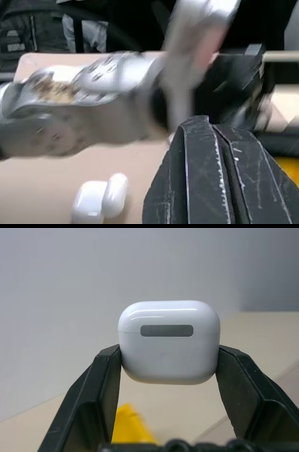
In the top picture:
Quick check: how far is the surface at 210,164 from the surface at 111,77? 19.0 cm.
Now determine: the surface at 132,200 or the surface at 235,219, which is farther from the camera? The surface at 132,200.
From the camera's viewpoint, is the surface at 50,212 closer in than the surface at 111,77? Yes or no? No.
What's the distance from my viewpoint to the surface at 230,154? 7.2 cm.
Which is further off, the surface at 210,164 or the surface at 178,20? The surface at 178,20.
Estimate the true distance between the surface at 235,219 and the surface at 230,154. 1.5 cm.
